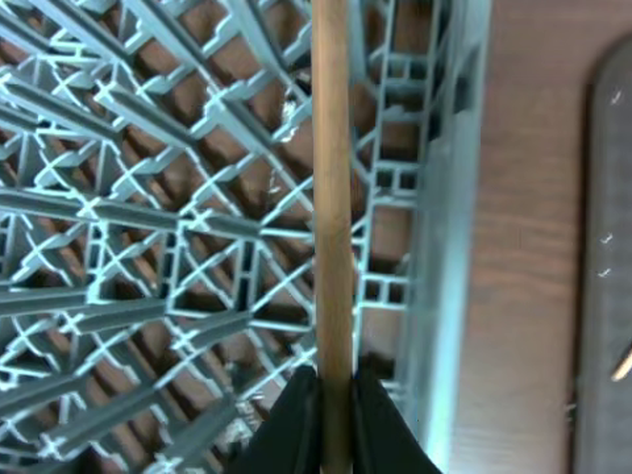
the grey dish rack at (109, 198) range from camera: 27.6 centimetres.
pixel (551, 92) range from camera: 25.6 centimetres.
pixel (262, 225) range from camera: 26.1 centimetres.
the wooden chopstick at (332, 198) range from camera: 10.4 centimetres.
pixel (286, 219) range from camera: 26.2 centimetres.
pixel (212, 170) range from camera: 27.1 centimetres.
